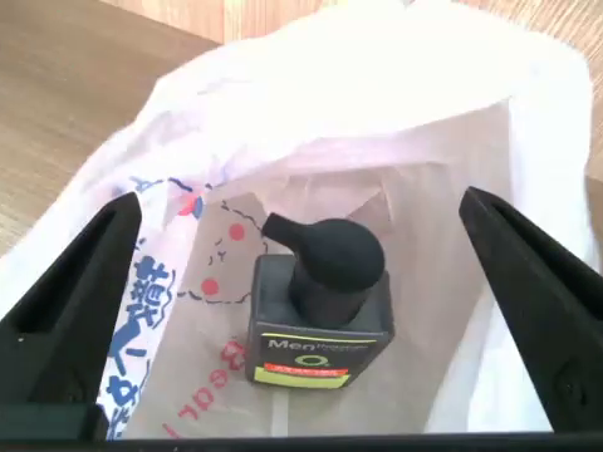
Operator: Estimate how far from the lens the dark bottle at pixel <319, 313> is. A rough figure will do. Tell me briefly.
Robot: The depth of the dark bottle at pixel <319, 313> is 15cm.
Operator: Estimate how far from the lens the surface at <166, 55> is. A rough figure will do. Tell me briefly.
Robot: The depth of the surface at <166, 55> is 36cm.
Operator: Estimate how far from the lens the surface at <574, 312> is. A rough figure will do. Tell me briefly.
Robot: The depth of the surface at <574, 312> is 8cm.
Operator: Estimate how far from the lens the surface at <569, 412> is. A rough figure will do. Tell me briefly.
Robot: The depth of the surface at <569, 412> is 8cm.
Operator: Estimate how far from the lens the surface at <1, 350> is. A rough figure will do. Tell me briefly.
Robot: The depth of the surface at <1, 350> is 6cm.
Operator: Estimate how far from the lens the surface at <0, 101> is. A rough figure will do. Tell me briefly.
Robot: The depth of the surface at <0, 101> is 31cm.
